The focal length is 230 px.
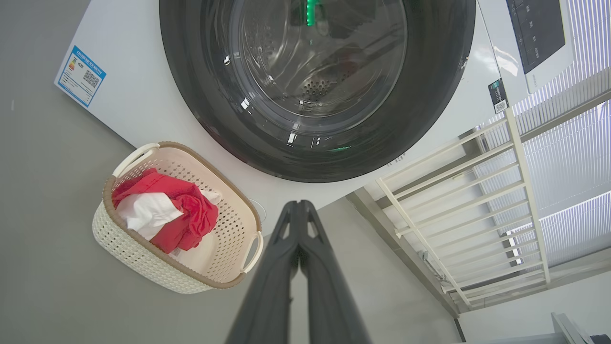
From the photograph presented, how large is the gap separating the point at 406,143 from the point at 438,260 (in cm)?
216.6

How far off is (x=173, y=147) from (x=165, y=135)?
52 millimetres

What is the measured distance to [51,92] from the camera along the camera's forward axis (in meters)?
0.459

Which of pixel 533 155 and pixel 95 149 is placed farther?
pixel 533 155

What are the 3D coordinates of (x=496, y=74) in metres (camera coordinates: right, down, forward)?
(0.333, -0.162, 0.392)

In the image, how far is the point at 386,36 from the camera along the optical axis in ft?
1.251

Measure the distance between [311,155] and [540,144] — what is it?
1763mm

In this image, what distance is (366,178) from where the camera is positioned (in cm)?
54.4

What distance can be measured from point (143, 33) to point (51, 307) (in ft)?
1.475

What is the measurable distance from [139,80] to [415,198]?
6.013ft

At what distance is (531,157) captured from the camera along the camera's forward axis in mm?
1487

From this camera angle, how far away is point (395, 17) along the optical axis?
0.361 m

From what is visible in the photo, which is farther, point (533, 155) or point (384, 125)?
point (533, 155)

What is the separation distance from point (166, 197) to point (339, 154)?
31.8 cm

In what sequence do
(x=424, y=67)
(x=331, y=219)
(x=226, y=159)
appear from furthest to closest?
1. (x=331, y=219)
2. (x=226, y=159)
3. (x=424, y=67)

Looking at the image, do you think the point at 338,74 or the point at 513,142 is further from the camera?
the point at 513,142

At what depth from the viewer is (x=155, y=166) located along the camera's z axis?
0.486 m

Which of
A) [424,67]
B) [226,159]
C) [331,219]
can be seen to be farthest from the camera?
[331,219]

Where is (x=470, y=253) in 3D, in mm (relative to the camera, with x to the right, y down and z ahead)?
(1489, 774, 2052)

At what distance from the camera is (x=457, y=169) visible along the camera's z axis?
1.596m

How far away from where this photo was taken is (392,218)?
1.983 m

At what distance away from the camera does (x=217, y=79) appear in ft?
1.340

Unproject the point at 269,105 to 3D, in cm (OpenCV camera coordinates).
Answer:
(-7.4, -12.8, 48.7)
